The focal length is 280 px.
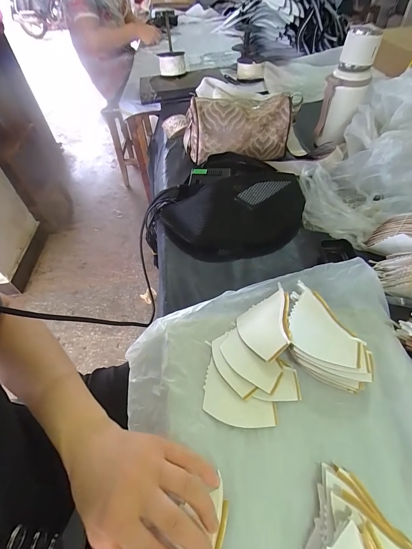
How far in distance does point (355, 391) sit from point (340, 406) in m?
0.024

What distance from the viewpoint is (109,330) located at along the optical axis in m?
1.210

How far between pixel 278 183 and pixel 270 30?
0.841 meters

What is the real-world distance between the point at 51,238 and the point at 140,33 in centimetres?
114.5

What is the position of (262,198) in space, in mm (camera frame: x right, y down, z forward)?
(104, -139, 506)

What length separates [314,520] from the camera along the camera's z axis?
240mm

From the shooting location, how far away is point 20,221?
1396mm

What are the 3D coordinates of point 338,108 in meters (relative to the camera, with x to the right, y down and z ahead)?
(0.302, -0.379, 0.632)

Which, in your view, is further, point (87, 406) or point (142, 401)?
point (142, 401)

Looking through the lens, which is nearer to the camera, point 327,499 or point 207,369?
point 327,499

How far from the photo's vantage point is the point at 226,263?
467mm

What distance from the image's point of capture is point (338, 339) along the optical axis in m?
0.312

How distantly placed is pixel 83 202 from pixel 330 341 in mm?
1877

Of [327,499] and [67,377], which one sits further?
[67,377]

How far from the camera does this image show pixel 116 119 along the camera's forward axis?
1.607m

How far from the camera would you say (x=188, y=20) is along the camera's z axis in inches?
60.38

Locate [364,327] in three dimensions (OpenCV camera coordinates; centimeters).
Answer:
(20.3, 6.8, 35.5)

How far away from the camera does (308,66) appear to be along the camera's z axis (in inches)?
39.78

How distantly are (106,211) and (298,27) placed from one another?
1.309 meters

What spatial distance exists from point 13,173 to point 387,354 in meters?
1.674

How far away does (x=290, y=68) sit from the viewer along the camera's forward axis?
1.010 meters

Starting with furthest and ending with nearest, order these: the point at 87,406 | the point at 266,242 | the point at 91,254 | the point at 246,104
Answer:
the point at 91,254 > the point at 246,104 > the point at 266,242 > the point at 87,406

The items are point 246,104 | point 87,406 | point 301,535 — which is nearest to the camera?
point 301,535
